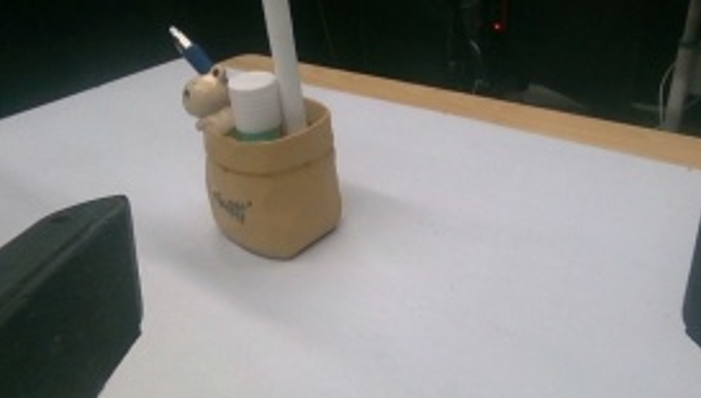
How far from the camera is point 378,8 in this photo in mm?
1568

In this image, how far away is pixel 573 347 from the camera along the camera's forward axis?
0.838ft

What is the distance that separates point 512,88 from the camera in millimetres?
2118

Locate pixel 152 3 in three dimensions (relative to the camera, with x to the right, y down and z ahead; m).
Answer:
(-0.456, -0.451, 1.266)

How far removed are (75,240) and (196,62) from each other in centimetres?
28.0

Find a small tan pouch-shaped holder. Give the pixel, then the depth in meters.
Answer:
[273, 191], 0.307 meters

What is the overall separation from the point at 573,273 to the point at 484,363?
0.08 metres

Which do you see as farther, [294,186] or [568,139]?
[568,139]

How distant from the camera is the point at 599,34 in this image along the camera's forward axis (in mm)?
1722

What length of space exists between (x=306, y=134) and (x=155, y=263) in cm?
12.6

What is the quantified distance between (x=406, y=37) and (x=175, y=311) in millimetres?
1438

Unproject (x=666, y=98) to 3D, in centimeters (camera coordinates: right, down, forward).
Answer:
(94.1, -29.9, 164.7)

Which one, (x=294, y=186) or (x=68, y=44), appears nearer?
(x=294, y=186)

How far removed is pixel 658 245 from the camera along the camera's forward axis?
313mm

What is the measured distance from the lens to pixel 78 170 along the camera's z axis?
0.46 metres

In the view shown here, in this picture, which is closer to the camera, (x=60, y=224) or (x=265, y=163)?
(x=60, y=224)

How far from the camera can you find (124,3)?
1.21 m

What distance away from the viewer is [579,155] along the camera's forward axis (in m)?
0.41
